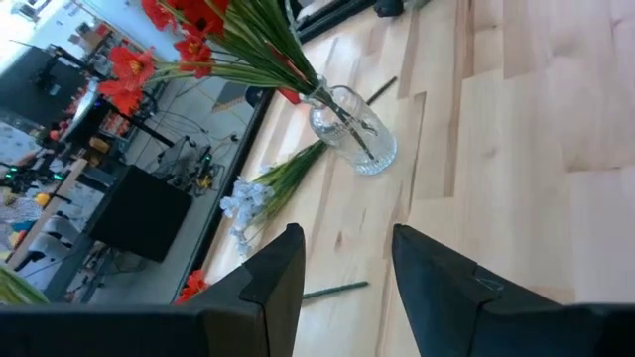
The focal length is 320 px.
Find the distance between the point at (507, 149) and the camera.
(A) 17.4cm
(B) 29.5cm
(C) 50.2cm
(B) 29.5cm
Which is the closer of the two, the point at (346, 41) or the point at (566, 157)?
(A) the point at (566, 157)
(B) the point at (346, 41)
(A) the point at (566, 157)
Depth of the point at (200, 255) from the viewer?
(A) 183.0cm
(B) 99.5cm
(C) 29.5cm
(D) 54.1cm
(D) 54.1cm
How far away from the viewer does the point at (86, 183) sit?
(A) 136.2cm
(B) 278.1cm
(B) 278.1cm
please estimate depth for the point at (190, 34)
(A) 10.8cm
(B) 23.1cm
(B) 23.1cm
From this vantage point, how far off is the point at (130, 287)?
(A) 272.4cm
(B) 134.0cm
(A) 272.4cm
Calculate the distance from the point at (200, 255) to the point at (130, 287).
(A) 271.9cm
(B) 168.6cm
(A) 271.9cm
